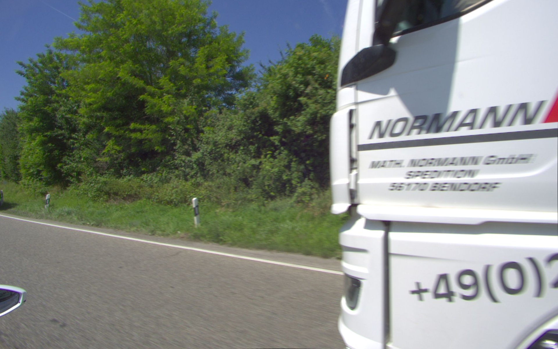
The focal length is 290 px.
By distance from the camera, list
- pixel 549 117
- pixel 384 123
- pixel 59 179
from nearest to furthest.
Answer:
pixel 549 117 → pixel 384 123 → pixel 59 179

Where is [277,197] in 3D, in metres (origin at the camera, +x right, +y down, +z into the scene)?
(-0.06, 0.61, 10.35)

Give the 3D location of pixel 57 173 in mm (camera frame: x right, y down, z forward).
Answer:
(-15705, -409, 20155)

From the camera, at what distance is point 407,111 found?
4.06ft

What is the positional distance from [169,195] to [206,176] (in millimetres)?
1756

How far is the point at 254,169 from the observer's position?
37.3 ft

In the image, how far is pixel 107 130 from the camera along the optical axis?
1691 cm

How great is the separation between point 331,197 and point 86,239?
22.6ft

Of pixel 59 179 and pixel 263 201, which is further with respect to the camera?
pixel 59 179

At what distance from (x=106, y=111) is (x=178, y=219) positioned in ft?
38.1

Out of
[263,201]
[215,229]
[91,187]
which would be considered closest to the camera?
[215,229]

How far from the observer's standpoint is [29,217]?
12.5 meters

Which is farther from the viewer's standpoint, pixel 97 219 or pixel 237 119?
pixel 237 119

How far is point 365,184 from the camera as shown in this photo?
8.74m

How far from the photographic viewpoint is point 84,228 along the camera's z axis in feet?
30.6

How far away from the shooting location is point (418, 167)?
1336 mm

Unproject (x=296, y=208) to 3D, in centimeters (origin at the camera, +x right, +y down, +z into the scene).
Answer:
(53, 89, 915)

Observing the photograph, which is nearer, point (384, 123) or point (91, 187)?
point (384, 123)

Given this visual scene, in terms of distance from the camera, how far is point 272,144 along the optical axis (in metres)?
11.2

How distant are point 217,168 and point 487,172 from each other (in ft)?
37.3

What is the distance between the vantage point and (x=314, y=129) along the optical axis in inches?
366

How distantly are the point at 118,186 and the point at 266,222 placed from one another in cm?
1014

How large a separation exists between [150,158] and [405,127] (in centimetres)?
1693
